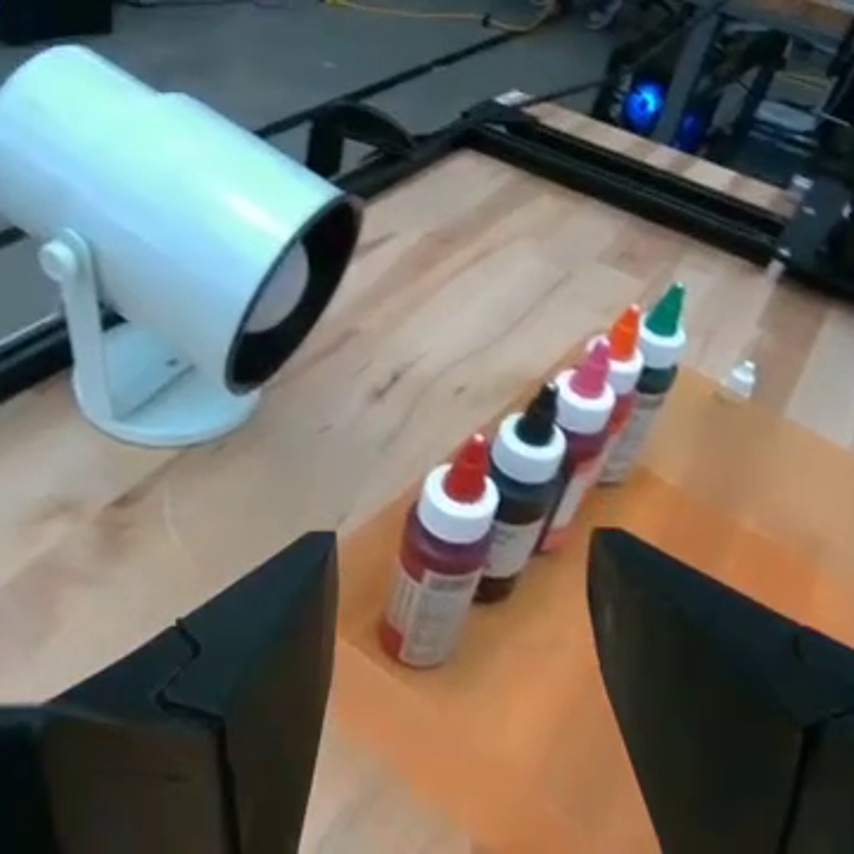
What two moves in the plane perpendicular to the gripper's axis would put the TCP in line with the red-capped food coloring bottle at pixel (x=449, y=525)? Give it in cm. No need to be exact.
1 cm to the right; 7 cm down
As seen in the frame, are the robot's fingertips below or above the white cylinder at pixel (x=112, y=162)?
below
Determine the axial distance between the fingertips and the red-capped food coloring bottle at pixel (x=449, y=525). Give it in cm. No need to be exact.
15 cm
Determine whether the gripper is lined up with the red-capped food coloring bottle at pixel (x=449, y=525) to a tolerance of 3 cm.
no
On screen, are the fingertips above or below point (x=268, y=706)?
above
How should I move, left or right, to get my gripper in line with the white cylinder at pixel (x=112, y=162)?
left
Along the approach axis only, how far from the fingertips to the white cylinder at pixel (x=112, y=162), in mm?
249 mm
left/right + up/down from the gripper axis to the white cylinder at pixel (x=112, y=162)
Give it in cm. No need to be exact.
13 cm to the left; 5 cm up
